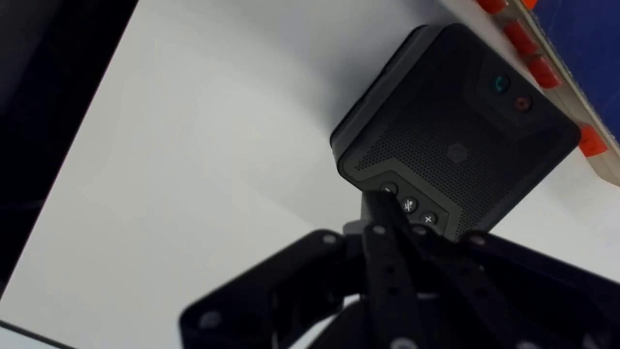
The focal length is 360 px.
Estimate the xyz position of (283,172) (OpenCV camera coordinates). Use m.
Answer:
(-0.026, -0.003, 0.316)

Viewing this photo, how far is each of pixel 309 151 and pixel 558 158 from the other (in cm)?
18.2

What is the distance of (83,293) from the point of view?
0.359m

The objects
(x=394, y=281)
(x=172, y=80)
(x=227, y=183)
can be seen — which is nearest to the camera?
(x=394, y=281)

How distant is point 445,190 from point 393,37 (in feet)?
0.413

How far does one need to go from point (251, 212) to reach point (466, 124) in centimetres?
19.7

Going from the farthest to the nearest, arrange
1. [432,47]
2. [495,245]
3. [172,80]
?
[172,80]
[432,47]
[495,245]

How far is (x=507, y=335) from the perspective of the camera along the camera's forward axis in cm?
7.3

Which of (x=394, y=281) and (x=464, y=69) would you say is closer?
(x=394, y=281)

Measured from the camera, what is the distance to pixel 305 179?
1.044ft

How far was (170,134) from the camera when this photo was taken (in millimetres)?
306

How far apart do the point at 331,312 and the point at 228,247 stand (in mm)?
239

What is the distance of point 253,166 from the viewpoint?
314 mm

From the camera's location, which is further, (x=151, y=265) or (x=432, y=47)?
(x=151, y=265)

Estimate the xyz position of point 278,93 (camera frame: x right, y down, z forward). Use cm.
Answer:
(-2.8, -6.8, 29.3)

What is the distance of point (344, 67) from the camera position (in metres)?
0.285

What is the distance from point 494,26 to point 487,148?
0.343 ft

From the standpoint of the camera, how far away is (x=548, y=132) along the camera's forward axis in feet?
0.751

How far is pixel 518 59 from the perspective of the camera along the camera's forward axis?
0.278 metres

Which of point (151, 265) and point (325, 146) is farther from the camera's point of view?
point (151, 265)

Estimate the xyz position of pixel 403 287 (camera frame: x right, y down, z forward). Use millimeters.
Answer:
(23, 28, 90)

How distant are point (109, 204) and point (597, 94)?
403 mm

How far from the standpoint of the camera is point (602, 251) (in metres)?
0.336
